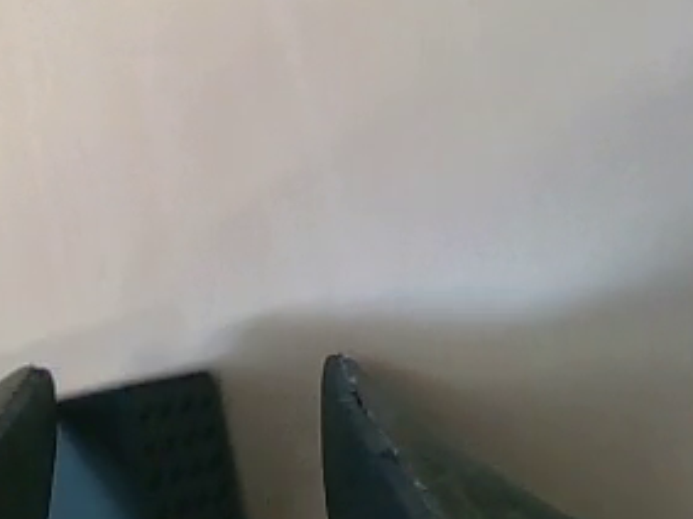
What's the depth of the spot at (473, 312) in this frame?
about 14.2 cm

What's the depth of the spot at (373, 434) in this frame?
about 11.3 cm

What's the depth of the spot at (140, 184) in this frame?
about 17.1 cm

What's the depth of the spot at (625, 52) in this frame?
about 13.1 cm

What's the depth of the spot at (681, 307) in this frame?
about 12.8 cm

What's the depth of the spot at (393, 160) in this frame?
about 14.7 cm

